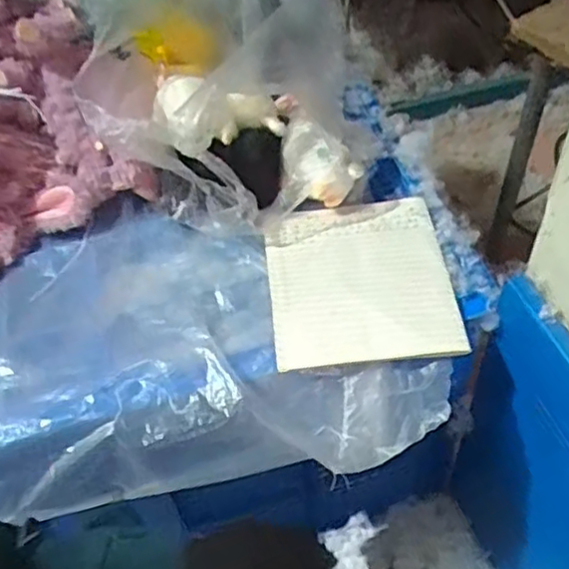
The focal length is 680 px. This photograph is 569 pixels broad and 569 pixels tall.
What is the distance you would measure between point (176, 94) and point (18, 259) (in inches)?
9.67

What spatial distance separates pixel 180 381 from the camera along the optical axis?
0.58 metres

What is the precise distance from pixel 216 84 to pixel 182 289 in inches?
7.64

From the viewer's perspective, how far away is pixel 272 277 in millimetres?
658

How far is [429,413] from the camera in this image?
594mm

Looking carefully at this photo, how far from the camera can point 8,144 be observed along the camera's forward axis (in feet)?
2.35

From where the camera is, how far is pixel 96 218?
2.420 ft

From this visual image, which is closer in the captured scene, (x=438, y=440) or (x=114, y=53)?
(x=114, y=53)

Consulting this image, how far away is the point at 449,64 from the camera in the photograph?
1.71 metres

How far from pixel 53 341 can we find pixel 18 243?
13.9 cm

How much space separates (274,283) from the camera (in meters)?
0.65

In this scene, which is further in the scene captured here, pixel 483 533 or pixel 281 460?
pixel 483 533

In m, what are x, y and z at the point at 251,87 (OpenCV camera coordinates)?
(-0.032, -0.194, 0.675)

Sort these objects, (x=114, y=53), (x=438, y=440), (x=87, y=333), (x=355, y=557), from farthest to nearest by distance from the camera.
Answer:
(x=438, y=440), (x=114, y=53), (x=87, y=333), (x=355, y=557)

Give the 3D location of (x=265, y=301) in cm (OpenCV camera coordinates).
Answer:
(-1.8, 1.6, 64.5)

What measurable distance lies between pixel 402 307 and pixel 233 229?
0.605ft

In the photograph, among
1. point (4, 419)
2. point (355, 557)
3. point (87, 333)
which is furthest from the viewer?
point (87, 333)

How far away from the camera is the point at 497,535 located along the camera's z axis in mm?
829

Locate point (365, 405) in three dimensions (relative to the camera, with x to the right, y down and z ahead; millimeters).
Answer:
(72, 108, 603)

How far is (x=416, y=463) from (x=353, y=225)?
0.33 m

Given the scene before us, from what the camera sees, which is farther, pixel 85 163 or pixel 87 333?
pixel 85 163

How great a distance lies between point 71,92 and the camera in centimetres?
73.0

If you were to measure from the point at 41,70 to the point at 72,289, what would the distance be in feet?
0.92
